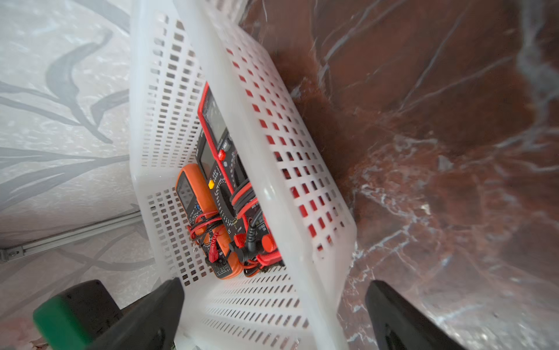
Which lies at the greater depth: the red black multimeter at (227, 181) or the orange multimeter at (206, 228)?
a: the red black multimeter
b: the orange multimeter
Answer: b
